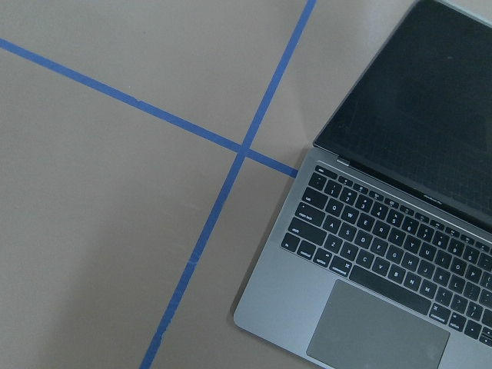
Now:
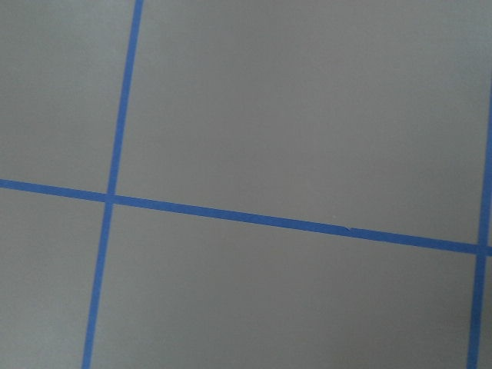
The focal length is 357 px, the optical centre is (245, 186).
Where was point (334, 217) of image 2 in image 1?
[131, 87]
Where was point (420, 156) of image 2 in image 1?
[221, 60]
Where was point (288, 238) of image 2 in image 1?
[83, 94]
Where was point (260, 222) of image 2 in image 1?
[63, 72]
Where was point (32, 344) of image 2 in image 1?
out of view
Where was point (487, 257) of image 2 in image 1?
[248, 158]
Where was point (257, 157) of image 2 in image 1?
[82, 17]
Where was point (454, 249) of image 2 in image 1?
[223, 144]
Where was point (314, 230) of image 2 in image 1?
[109, 93]
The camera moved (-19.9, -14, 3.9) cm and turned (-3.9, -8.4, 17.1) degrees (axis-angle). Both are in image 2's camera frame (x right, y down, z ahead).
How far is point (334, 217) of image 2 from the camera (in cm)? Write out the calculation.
Match in image 1: (131, 87)
Lens distortion: small
Corrected for the turn = (131, 87) rotated by (3.9, 8.4, -17.1) degrees = (158, 95)
Shift in x = 158 - 334 = -176 px
Pixels from centre = 158 - 245 = -87 px
Depth = (focal length * move right - pixels from centre * move ahead) / shift = (357 * (-19.9) - (-87) * 3.9) / (-176) = (-7104.3 - (-339.3)) / (-176) = -6765 / (-176) = 38.4 cm
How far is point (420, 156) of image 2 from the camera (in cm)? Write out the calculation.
Match in image 1: (221, 60)
Lens distortion: small
Corrected for the turn = (221, 60) rotated by (3.9, 8.4, -17.1) degrees = (232, 38)
Shift in x = 232 - 420 = -188 px
Pixels from centre = 232 - 245 = -13 px
Depth = (focal length * move right - pixels from centre * move ahead) / shift = (357 * (-19.9) - (-13) * 3.9) / (-188) = (-7104.3 - (-50.7)) / (-188) = -7053.6 / (-188) = 37.5 cm
